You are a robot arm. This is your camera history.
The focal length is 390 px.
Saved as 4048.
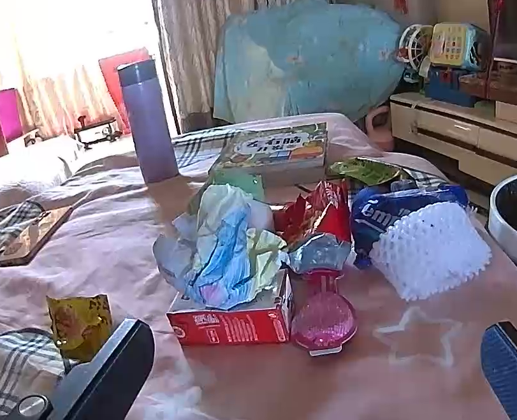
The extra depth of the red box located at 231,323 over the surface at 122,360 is 17.3 cm.
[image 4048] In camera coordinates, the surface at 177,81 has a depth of 240.0 cm.
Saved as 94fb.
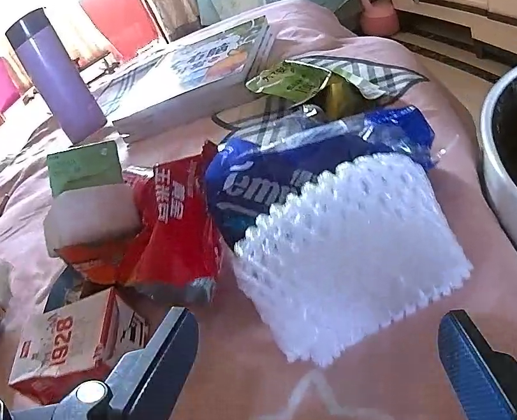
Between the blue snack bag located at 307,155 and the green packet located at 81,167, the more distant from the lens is the green packet.
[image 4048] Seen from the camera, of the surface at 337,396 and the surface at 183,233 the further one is the surface at 183,233.
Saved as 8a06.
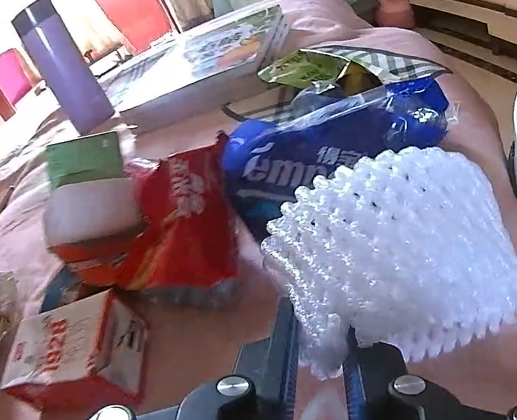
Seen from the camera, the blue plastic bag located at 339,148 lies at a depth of 15.8 cm.
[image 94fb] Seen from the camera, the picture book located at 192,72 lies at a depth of 40.9 cm.
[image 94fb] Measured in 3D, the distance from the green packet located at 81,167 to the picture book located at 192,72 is 22.0 cm.
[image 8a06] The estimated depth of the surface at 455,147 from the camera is 17.7 cm.
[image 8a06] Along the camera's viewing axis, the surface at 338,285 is 10.6 cm out.
